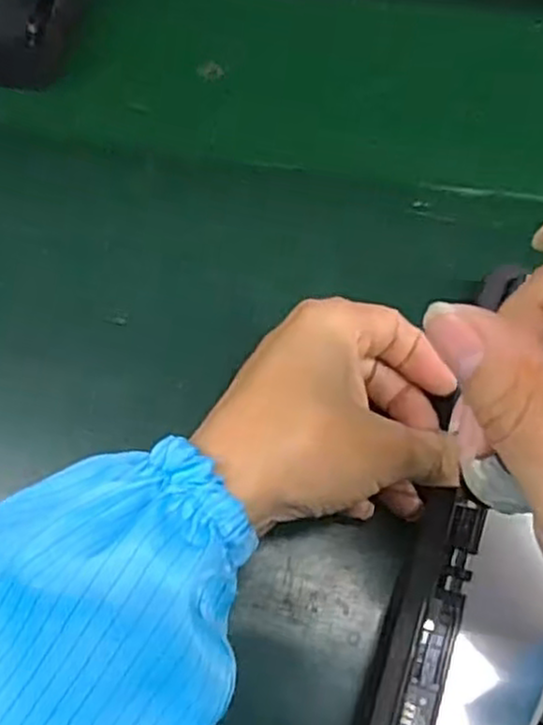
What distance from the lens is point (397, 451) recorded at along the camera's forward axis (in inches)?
9.71

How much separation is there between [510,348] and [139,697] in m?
0.133

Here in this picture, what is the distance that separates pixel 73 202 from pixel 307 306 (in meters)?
0.136

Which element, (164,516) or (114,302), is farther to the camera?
(114,302)

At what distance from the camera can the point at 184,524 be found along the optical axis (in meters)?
0.210

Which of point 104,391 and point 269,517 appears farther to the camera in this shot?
point 104,391

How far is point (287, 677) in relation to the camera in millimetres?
279

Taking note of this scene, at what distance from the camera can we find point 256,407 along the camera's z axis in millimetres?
239

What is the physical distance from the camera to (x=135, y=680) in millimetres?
193

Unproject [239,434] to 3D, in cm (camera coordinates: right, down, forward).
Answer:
(-1.0, 2.4, 23.2)

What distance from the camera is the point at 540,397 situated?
0.158 m

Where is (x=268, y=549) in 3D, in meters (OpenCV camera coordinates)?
(-0.002, 0.078, 0.295)

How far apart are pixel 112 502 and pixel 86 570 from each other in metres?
0.026

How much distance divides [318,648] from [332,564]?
0.112ft

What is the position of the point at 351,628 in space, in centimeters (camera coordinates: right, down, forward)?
(3.2, 10.8, 28.8)

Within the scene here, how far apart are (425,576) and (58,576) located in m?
0.141

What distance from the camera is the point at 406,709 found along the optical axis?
0.832ft

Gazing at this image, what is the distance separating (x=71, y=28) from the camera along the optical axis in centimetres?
36.9

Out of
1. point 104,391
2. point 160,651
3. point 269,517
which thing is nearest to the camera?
point 160,651

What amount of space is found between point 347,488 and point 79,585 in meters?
0.093

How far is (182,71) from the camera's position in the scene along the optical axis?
1.243 feet

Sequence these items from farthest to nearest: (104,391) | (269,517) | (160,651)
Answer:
(104,391)
(269,517)
(160,651)
